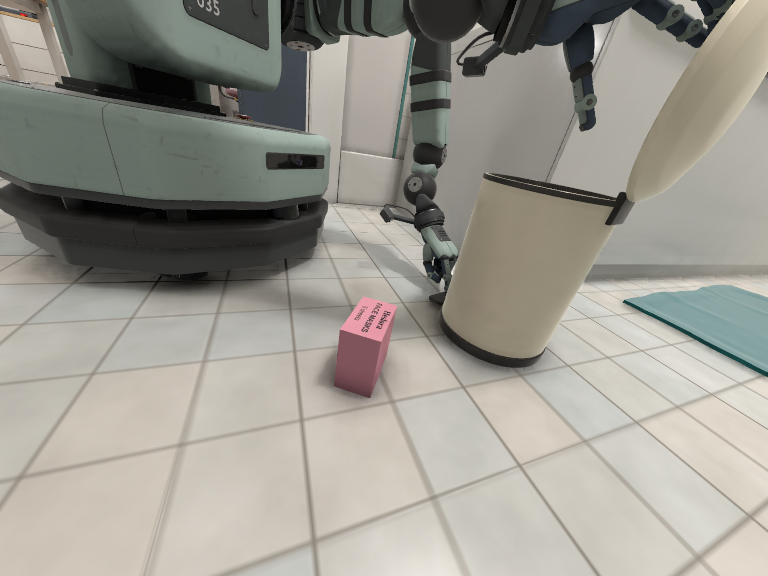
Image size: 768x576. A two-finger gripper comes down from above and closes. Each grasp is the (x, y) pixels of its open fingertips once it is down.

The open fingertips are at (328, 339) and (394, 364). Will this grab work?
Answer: Yes

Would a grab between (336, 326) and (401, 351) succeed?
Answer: Yes

